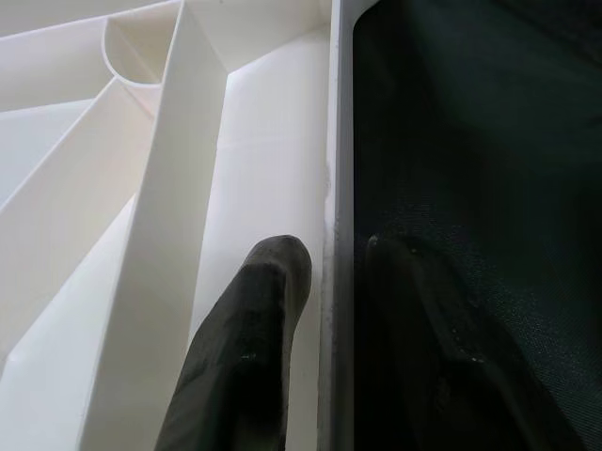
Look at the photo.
Find the real distance, not the image one, between the spot at pixel (258, 61) and the spot at pixel (283, 299). Roughly is fine. 162 mm.
Find the real distance, not the image one, between the spot at pixel (204, 219) and the spot at pixel (272, 62). Roughly is fine. 91 mm.
Find the real distance, not the image one, between the spot at pixel (96, 180) and the spot at pixel (236, 285). Roughly is fine. 102 mm.
The spot at pixel (96, 180) — depth? Roughly is fine. 143 mm.
Out of the spot at pixel (236, 285) and the spot at pixel (395, 168), which one is the farther away? The spot at pixel (395, 168).
how far away is the spot at pixel (204, 219) from the camera in this shot
Roughly is fine. 155 mm.
